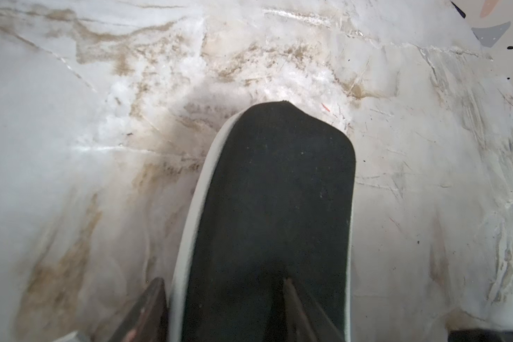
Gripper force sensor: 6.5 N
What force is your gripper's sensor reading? My gripper's force sensor reads 6.5 N.
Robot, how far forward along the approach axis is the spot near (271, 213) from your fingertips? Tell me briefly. 1.5 centimetres more.
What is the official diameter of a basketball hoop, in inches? 18 inches
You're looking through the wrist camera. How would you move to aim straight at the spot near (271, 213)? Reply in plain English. 1.8 centimetres to the right and 2.3 centimetres up, then it's aligned.
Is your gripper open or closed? Open, with its fingers apart
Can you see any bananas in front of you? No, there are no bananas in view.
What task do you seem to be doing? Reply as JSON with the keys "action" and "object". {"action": "reaching to grasp", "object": "flat black item with a pale edge"}
